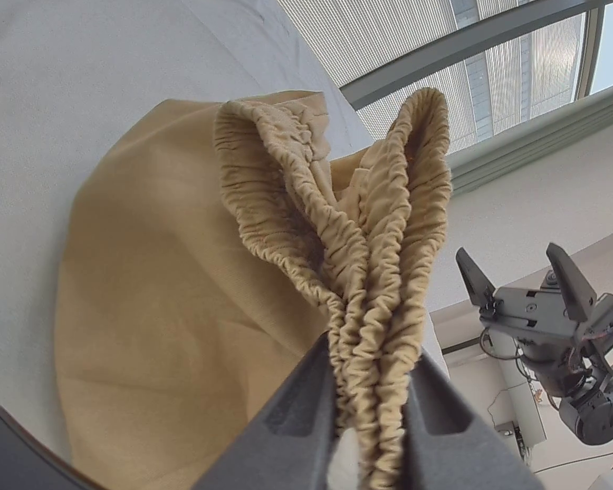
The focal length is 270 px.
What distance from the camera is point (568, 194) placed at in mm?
1355

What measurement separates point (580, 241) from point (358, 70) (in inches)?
73.11

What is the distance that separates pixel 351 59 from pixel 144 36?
116.4 cm

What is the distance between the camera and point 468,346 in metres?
2.035

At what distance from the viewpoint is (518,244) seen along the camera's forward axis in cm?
153.3

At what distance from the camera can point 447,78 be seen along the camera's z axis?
112.1 cm

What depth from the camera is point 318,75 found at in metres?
0.850

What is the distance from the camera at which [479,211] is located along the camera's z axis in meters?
1.700

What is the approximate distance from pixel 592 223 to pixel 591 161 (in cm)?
49.6

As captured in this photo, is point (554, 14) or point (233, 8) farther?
point (554, 14)

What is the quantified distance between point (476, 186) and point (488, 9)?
121.8 cm

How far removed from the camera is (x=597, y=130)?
1.220 meters

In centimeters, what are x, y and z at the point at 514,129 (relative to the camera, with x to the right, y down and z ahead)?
(133.3, -71.5, 132.7)

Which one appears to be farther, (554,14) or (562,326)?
(554,14)

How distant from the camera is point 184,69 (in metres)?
0.277

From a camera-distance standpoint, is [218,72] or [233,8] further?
[233,8]

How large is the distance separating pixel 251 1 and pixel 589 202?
7.522 feet

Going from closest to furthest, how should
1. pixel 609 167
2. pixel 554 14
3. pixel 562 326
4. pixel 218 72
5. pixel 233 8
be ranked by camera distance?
pixel 562 326 < pixel 218 72 < pixel 233 8 < pixel 554 14 < pixel 609 167

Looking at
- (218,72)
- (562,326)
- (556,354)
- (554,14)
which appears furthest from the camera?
(554,14)

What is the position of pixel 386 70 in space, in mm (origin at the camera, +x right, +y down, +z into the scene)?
(376, -866, 1134)

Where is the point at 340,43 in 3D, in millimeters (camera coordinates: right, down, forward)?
(124, -910, 1025)

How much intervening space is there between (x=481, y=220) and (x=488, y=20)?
52.00 inches

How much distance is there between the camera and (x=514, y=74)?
1061 mm
